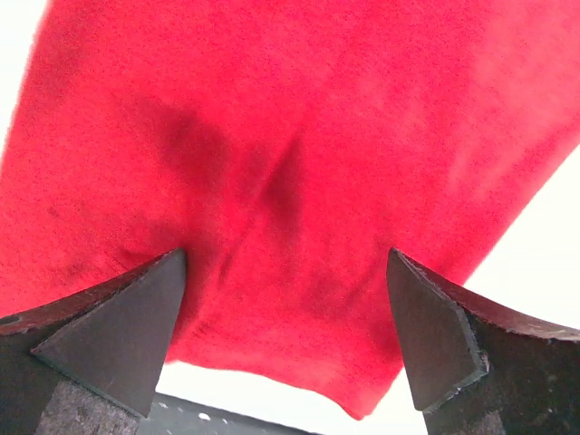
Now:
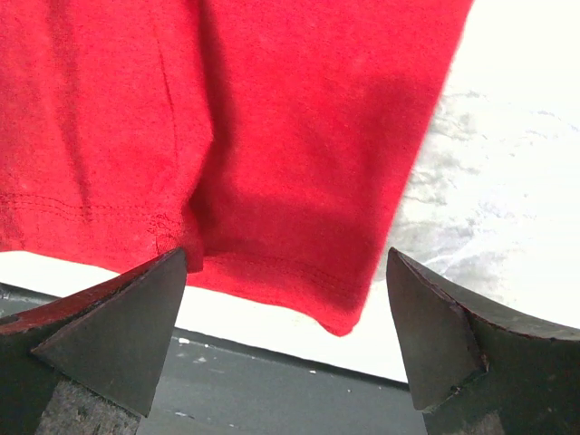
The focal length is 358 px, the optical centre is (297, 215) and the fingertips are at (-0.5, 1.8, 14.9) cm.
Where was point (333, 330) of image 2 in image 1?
[354, 414]
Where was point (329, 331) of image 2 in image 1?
[350, 415]
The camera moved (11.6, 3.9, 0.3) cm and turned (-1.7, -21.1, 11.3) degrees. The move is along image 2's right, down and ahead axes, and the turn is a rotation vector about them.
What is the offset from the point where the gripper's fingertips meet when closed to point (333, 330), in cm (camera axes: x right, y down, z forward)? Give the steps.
Match in image 1: (354, 414)
Lens distortion: small
With the camera's turn undone = (354, 414) rotated by (1.7, 21.1, -11.3) degrees = (547, 400)
Parallax in x = 547 − 333 = 214 px
Pixels from centre = 547 − 297 = 250 px
Depth = (focal length × move right − pixels from centre × move ahead) ÷ parallax = (358 × 11.6 − 250 × 0.3) ÷ 214 = (4152.8 − 75) ÷ 214 = 4077.8 ÷ 214 = 19.1 cm
Right of the camera = (x − centre x) × depth ÷ focal length = (333 − 297) × 19.1 ÷ 358 = 1.9 cm
Down from the camera = (y − centre y) × depth ÷ focal length = (330 − 215) × 19.1 ÷ 358 = 6.1 cm
From the fingertips = (right, down, depth) − fingertips = (1.9, 6.1, 19.1) − (-0.5, 1.8, 14.9) = (2.4, 4.3, 4.2) cm
If I closed now, would that point be between the fingertips? no
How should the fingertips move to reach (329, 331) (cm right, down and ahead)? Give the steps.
Match in image 1: (350, 415)
Lens distortion: small
With the camera's turn undone = (350, 415) rotated by (1.7, 21.1, -11.3) degrees = (542, 401)
Parallax in x = 542 − 329 = 213 px
Pixels from centre = 542 − 297 = 245 px
Depth = (focal length × move right − pixels from centre × move ahead) ÷ parallax = (358 × 11.6 − 245 × 0.3) ÷ 213 = (4152.8 − 73.5) ÷ 213 = 4079.3 ÷ 213 = 19.2 cm
Right of the camera = (x − centre x) × depth ÷ focal length = (329 − 297) × 19.2 ÷ 358 = 1.7 cm
Down from the camera = (y − centre y) × depth ÷ focal length = (331 − 215) × 19.2 ÷ 358 = 6.2 cm
From the fingertips = (right, down, depth) − fingertips = (1.7, 6.2, 19.2) − (-0.5, 1.8, 14.9) = (2.2, 4.4, 4.3) cm
If I closed now, would that point be between the fingertips? no
